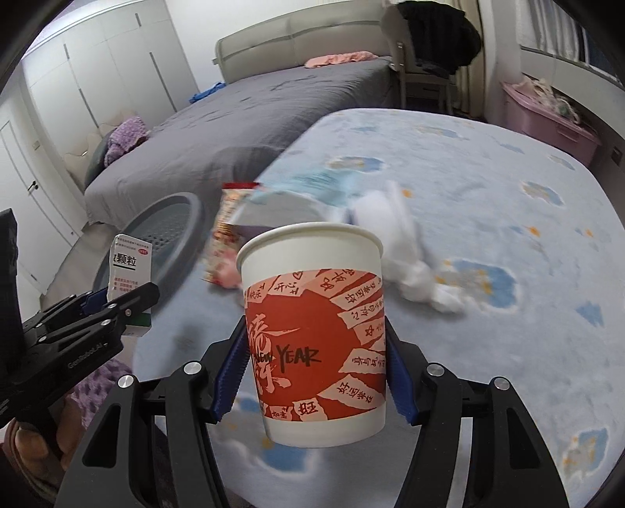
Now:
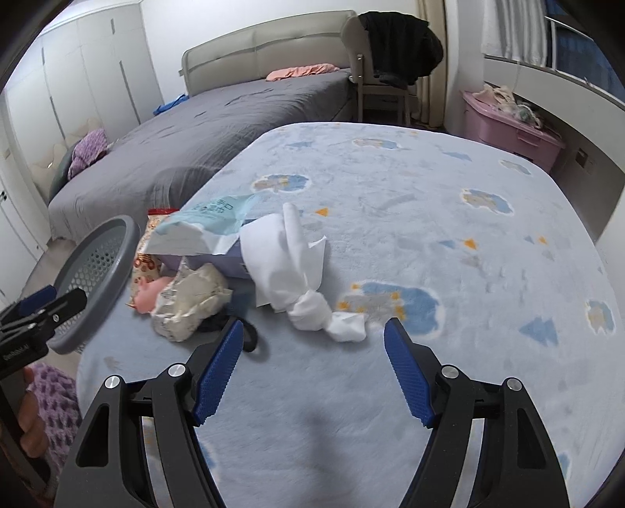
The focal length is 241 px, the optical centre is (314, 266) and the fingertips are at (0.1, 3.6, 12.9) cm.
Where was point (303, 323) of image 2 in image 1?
[413, 293]
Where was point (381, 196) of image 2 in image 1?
[453, 182]
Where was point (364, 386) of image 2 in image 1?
[464, 353]
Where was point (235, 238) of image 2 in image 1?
[343, 210]
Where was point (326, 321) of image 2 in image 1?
[432, 292]
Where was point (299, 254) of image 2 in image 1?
[411, 228]
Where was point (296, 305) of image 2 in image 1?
[409, 275]
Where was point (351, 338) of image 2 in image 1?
[456, 309]
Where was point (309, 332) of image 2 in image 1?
[414, 303]
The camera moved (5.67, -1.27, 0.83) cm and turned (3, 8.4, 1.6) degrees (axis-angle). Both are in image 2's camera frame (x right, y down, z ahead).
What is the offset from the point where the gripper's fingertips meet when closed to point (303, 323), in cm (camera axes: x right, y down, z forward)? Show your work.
Match in image 1: (413, 293)
Lens distortion: too large to triangulate
Depth by eye ≈ 16.6 cm
Right of the camera = (x − centre x) × depth / focal length = (303 − 314) × 16.6 / 241 = -0.8 cm
Down from the camera = (y − centre y) × depth / focal length = (323 − 266) × 16.6 / 241 = 3.9 cm
Offset = (right, down, depth) − fingertips = (-0.8, 3.9, 16.6) − (0.1, 3.6, 12.9) = (-0.9, 0.3, 3.7) cm
If I closed now, would that point be between the fingertips? no
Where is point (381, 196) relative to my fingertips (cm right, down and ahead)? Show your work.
Match in image 1: (453, 182)
Lens distortion: too large to triangulate
Depth by eye ≈ 28.5 cm
Right of the camera ≈ 8.5 cm
Down from the camera ≈ -8.8 cm
Offset = (right, down, depth) − fingertips = (8.5, -8.8, 28.5) − (0.1, 3.6, 12.9) = (8.4, -12.4, 15.6) cm
If I closed now, would that point be between the fingertips? no
